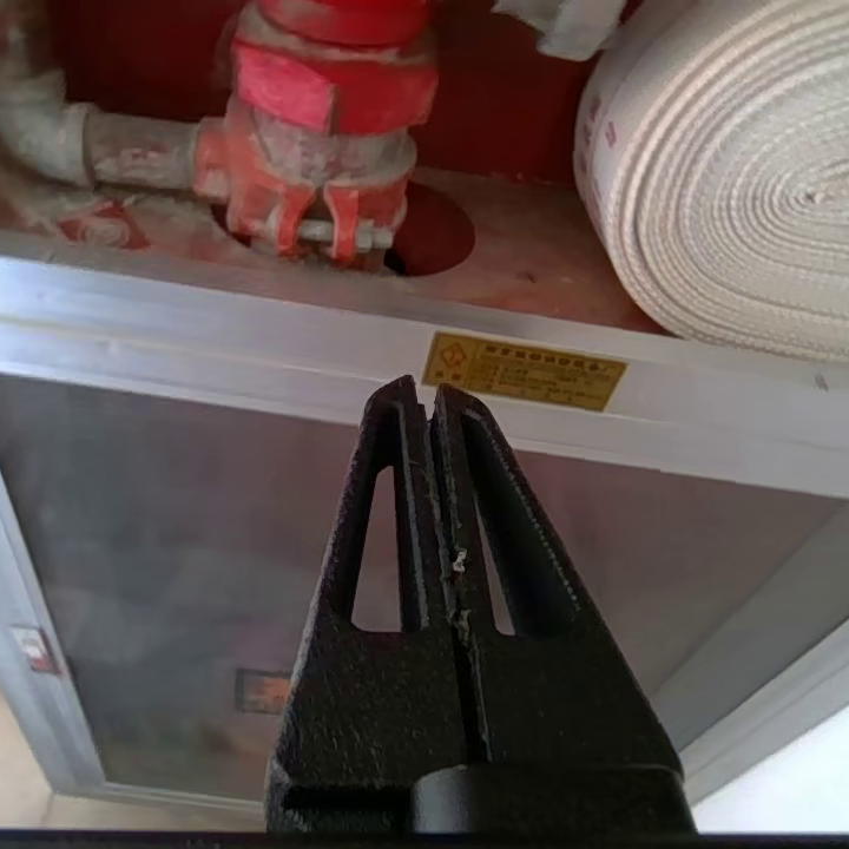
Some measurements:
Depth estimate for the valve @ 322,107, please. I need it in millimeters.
approx. 329 millimeters
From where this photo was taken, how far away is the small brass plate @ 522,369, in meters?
approx. 0.370 meters
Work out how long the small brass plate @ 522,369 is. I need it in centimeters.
approx. 9.6 centimeters
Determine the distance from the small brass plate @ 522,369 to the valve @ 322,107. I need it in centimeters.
approx. 15.2 centimeters
